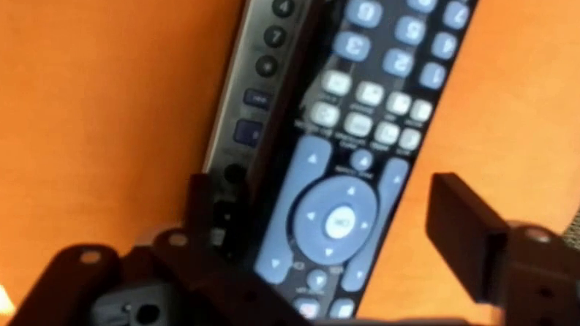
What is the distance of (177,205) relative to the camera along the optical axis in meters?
0.173

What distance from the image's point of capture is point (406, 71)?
0.143 m

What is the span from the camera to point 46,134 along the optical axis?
0.152 meters

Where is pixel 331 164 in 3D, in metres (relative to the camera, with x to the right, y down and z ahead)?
(0.011, 0.000, 0.143)

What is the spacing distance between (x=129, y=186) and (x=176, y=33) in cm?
5.1

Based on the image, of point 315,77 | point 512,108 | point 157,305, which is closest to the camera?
point 157,305

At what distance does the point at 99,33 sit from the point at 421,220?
0.437 feet

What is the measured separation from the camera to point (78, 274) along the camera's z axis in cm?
10.5

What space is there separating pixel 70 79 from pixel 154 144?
32 mm

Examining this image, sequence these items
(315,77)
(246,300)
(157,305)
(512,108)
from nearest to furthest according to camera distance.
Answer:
(246,300) < (157,305) < (315,77) < (512,108)

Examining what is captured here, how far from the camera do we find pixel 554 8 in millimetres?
193

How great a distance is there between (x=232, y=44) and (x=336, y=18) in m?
0.037

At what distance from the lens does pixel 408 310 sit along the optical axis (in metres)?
0.223

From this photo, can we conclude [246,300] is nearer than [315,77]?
Yes

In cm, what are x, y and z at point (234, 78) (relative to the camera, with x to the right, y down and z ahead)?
(-1.6, -2.4, 14.8)

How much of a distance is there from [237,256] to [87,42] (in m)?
0.074

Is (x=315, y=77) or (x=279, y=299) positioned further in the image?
(x=315, y=77)

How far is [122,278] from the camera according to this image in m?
0.114

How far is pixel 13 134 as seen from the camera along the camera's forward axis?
0.492 ft

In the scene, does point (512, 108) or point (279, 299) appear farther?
point (512, 108)

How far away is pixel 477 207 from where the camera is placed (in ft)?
0.470

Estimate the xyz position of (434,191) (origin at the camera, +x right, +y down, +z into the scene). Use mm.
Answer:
(42, 8, 167)

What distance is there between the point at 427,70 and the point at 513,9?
6.2 centimetres
